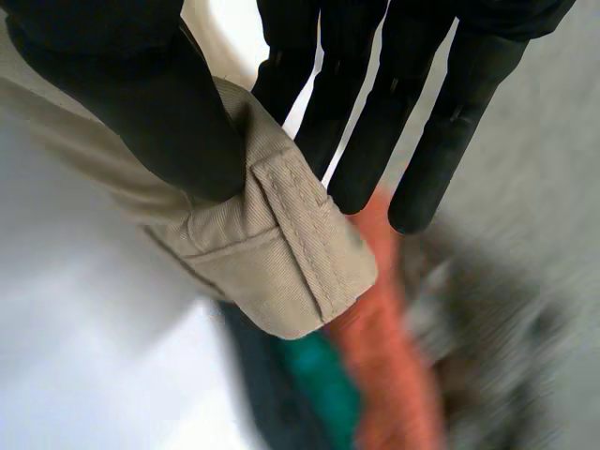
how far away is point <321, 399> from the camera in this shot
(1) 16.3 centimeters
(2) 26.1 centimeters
(2) 26.1 centimeters
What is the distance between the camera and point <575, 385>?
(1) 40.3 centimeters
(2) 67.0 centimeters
(2) 67.0 centimeters
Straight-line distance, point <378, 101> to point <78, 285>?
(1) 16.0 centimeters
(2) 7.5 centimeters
(1) 16.0 centimeters
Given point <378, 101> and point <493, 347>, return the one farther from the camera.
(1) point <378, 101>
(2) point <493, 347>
(2) point <493, 347>
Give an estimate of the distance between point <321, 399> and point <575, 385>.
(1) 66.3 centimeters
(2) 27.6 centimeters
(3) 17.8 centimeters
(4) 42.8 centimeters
(1) 66.3 centimeters
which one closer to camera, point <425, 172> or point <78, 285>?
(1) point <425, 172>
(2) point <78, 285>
(1) point <425, 172>
